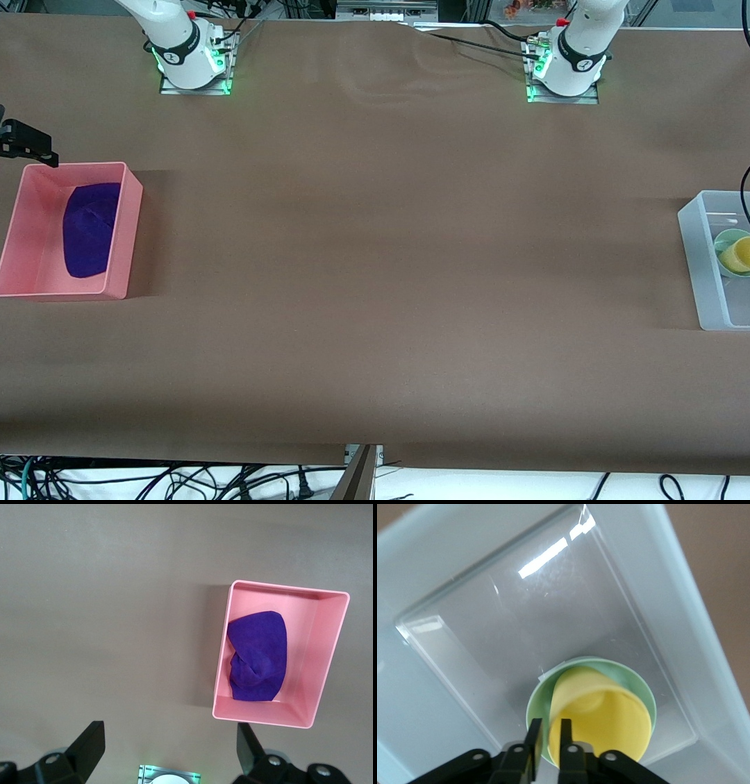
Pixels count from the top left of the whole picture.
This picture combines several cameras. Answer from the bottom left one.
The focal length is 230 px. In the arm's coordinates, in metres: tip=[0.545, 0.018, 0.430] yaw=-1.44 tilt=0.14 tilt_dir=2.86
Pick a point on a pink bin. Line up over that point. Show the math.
Pink bin: pixel (221, 650)
Where the gripper would land: (191, 627)
Offset right in the picture ≈ 0.071 m
Offset up in the picture ≈ -0.041 m
Picture right, in the arm's axes = (cos(yaw), sin(yaw)) = (cos(-1.44), sin(-1.44)) = (0.130, -0.991)
Picture up, in the arm's axes = (-sin(yaw), cos(yaw)) = (0.991, 0.130)
Move = offset right * picture right + offset up * picture up = 0.071 * (0.130, -0.991) + (-0.041) * (0.991, 0.130) = (-0.031, -0.076) m
Target = tip + move = (0.545, 0.018) + (-0.031, -0.076) = (0.514, -0.058) m
Length of the move = sqrt((-0.031)^2 + (-0.076)^2) = 0.082 m
Lined up already (within 0.02 m)? 0.082 >= 0.02, so no
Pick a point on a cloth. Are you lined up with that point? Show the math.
Cloth: pixel (260, 655)
Where the gripper would land: (191, 627)
Offset right in the picture ≈ 0.170 m
Offset up in the picture ≈ -0.065 m
Picture right, in the arm's axes = (cos(yaw), sin(yaw)) = (cos(-1.44), sin(-1.44)) = (0.130, -0.991)
Picture up, in the arm's axes = (-sin(yaw), cos(yaw)) = (0.991, 0.130)
Move = offset right * picture right + offset up * picture up = 0.170 * (0.130, -0.991) + (-0.065) * (0.991, 0.130) = (-0.042, -0.177) m
Target = tip + move = (0.545, 0.018) + (-0.042, -0.177) = (0.503, -0.159) m
Length of the move = sqrt((-0.042)^2 + (-0.177)^2) = 0.182 m
Lined up (within 0.02 m)? 0.182 >= 0.02, so no
